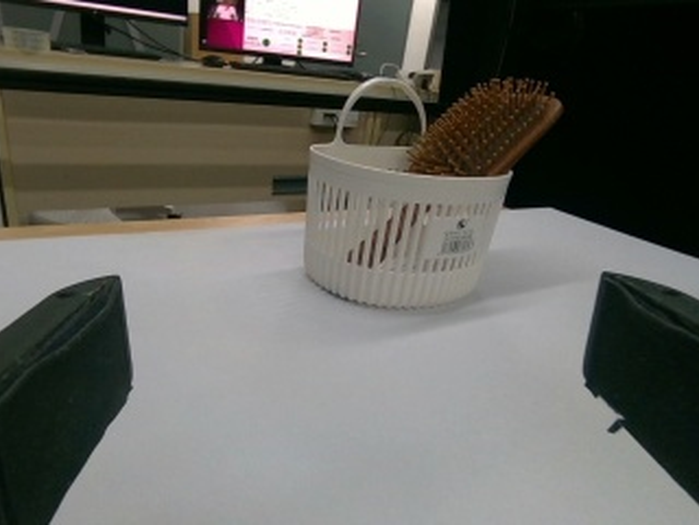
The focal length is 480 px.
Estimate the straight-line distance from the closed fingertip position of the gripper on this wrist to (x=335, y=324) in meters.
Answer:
0.213

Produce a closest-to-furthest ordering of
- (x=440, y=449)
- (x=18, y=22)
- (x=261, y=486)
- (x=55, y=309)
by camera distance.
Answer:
(x=55, y=309) < (x=261, y=486) < (x=440, y=449) < (x=18, y=22)

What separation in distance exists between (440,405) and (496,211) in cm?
16.8

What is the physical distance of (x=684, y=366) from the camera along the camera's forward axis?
0.247 ft

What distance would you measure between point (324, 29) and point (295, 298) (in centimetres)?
171.3

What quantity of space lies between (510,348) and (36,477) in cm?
30.9

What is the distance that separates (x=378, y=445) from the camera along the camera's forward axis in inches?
8.86

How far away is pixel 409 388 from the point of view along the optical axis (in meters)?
0.270

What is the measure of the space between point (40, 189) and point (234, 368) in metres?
1.299

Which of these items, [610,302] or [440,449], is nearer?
[610,302]

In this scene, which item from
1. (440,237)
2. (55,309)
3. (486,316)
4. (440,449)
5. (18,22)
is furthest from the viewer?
(18,22)

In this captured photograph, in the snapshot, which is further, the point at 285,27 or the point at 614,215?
the point at 285,27

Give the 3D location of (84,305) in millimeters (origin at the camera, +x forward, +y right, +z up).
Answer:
(73, -43, -7)

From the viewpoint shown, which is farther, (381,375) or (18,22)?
(18,22)

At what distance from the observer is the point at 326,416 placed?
0.237m

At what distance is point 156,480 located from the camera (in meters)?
0.185

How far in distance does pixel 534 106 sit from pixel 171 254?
0.323 m

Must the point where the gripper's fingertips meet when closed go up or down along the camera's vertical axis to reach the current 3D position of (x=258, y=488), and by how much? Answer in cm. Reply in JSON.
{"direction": "down", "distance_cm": 8.5}

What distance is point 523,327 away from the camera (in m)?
0.362

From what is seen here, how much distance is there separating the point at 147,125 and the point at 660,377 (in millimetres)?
1461

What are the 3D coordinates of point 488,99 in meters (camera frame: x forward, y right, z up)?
(0.409, 0.115, 0.137)

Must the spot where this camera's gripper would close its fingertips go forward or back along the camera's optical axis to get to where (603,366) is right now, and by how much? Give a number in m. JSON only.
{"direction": "back", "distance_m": 0.024}

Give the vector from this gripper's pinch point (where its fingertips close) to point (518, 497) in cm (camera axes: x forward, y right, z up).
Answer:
(9.5, 7.3, -9.3)

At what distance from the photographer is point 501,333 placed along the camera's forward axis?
0.347 meters

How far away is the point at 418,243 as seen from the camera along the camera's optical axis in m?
0.332

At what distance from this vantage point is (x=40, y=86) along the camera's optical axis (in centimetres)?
89.4

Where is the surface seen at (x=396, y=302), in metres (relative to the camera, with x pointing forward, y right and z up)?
(0.350, 0.033, -0.029)
